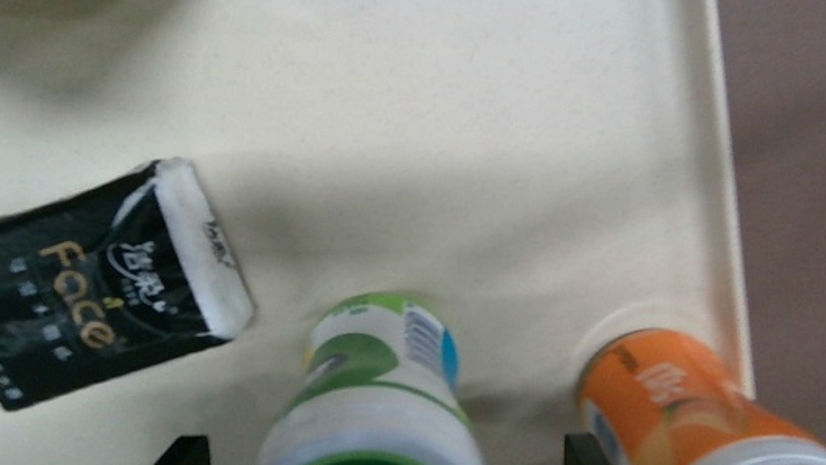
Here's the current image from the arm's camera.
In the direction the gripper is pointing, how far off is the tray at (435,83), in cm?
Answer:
3.9 cm
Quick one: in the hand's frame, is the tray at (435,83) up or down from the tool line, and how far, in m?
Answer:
0.094 m up
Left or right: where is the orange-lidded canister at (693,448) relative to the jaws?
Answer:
right
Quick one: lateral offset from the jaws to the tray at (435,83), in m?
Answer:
0.011 m right
